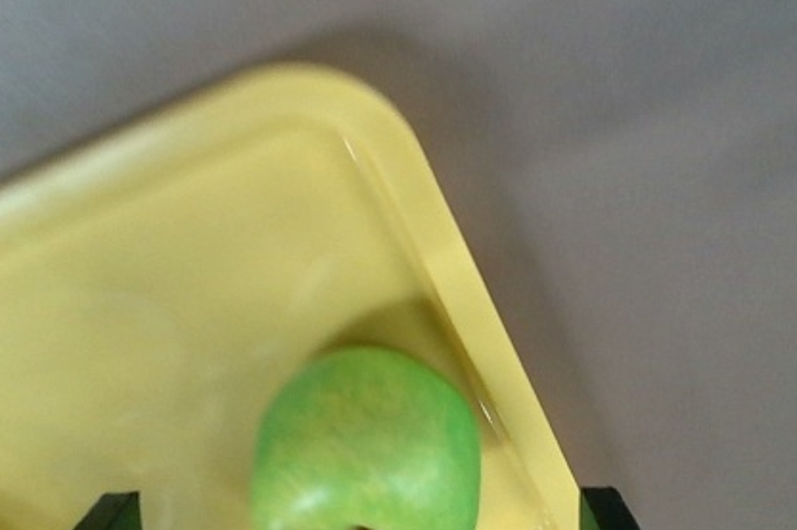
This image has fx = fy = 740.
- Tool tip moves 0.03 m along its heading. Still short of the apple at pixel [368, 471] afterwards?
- Yes
